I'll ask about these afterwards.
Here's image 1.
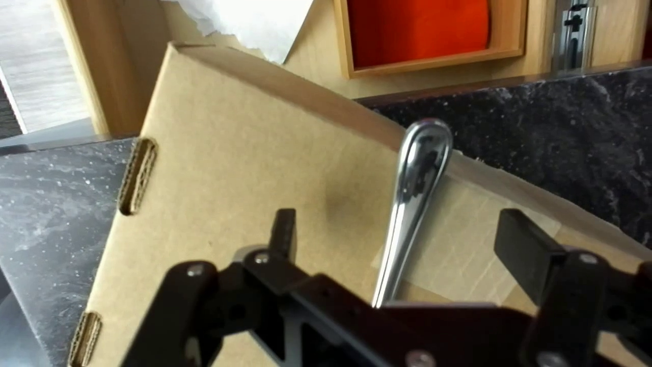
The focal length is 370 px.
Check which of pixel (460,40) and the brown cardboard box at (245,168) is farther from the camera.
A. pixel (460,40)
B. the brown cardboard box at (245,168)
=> A. pixel (460,40)
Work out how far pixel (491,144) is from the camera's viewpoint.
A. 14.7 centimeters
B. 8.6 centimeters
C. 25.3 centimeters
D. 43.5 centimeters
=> C. 25.3 centimeters
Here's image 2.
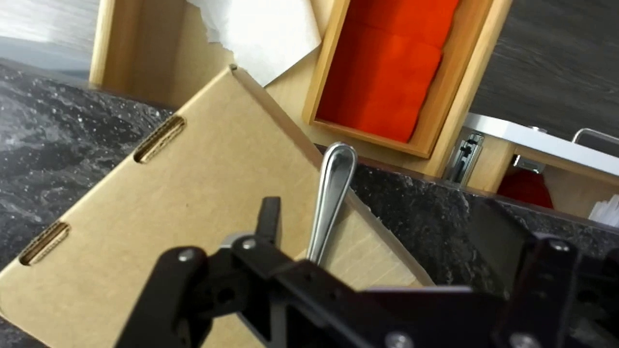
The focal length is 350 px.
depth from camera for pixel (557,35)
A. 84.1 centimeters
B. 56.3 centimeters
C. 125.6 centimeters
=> C. 125.6 centimeters
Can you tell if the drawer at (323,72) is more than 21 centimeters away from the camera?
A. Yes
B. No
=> A. Yes
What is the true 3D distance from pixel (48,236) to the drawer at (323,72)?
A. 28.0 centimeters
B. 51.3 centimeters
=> A. 28.0 centimeters
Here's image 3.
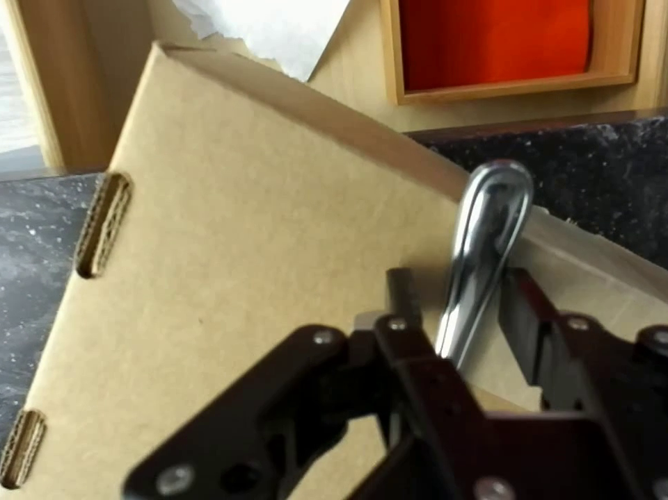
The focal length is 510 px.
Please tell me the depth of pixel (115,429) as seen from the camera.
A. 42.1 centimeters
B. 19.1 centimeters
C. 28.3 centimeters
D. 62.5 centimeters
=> B. 19.1 centimeters
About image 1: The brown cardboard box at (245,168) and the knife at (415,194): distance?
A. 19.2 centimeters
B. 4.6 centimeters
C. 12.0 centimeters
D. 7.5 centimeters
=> D. 7.5 centimeters
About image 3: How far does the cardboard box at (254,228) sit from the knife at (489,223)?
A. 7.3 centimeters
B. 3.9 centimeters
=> A. 7.3 centimeters
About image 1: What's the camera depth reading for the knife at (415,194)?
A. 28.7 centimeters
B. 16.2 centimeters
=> B. 16.2 centimeters
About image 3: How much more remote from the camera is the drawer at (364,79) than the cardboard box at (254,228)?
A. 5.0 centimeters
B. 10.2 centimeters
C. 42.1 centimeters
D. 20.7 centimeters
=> D. 20.7 centimeters
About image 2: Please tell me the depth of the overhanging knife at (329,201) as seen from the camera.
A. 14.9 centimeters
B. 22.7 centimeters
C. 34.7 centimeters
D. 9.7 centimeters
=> B. 22.7 centimeters
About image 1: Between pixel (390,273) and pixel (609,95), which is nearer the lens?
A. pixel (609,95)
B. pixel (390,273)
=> B. pixel (390,273)
